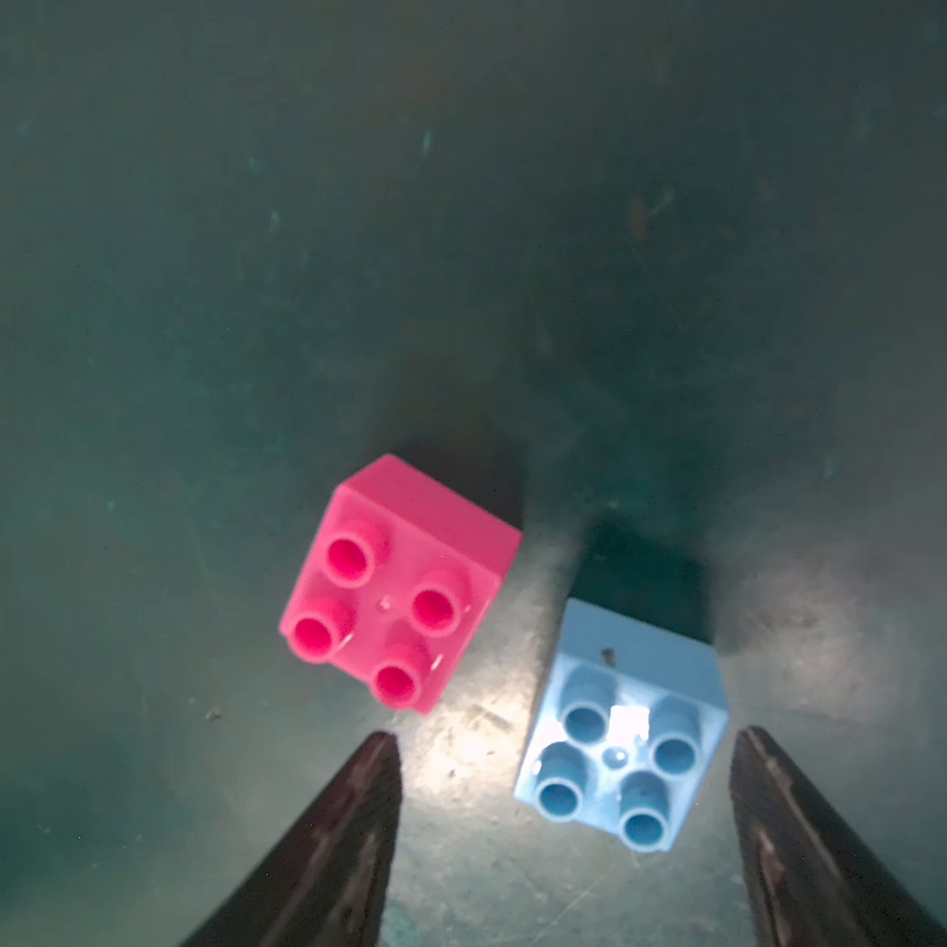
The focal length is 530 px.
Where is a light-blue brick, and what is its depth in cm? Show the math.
Pixel: (632, 718)
Edges: (542, 702), (710, 761)
Size in the image = √((710 - 542)² + (761 - 702)²) = 178 px
Actual size ≈ 3.0 cm
Distance = focal length × actual size / size in the image = 530 × 3.0 / 178 = 8.9 cm
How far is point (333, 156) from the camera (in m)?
0.10
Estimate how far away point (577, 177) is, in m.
0.09
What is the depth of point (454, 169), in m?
0.10
